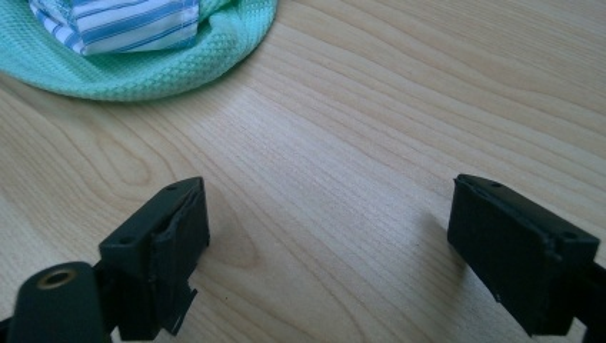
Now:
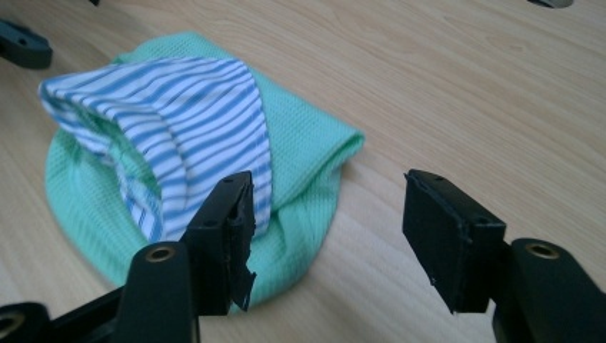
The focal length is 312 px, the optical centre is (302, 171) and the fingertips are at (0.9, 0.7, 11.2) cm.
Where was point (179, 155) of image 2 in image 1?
out of view
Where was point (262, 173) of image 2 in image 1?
out of view
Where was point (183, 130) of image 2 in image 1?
out of view
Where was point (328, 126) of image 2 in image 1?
out of view
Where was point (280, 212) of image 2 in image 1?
[211, 16]
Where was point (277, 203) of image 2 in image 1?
[207, 7]
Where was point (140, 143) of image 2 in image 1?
out of view
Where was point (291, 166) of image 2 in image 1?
out of view
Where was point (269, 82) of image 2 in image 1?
out of view
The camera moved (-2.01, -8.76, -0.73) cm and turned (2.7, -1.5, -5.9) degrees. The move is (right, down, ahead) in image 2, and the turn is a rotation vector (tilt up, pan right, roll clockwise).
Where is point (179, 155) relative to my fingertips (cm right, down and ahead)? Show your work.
Same point in image 1: out of view, so can't triangulate
Depth ≈ 14.9 cm
Right of the camera = (x − centre x) × depth / focal length = (179 − 302) × 14.9 / 312 = -5.9 cm
Down from the camera = (y − centre y) × depth / focal length = (155 − 171) × 14.9 / 312 = -0.8 cm
From the fingertips = (right, down, depth) − fingertips = (-5.9, -0.8, 14.9) − (0.9, 0.7, 11.2) = (-6.8, -1.5, 3.7) cm
Between the fingers? no
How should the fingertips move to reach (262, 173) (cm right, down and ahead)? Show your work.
Same point in image 1: out of view, so can't triangulate
Depth ≈ 15.4 cm
Right of the camera = (x − centre x) × depth / focal length = (262 − 302) × 15.4 / 312 = -2.0 cm
Down from the camera = (y − centre y) × depth / focal length = (173 − 171) × 15.4 / 312 = 0.1 cm
From the fingertips = (right, down, depth) − fingertips = (-2.0, 0.1, 15.4) − (0.9, 0.7, 11.2) = (-2.9, -0.6, 4.2) cm
Between the fingers? no
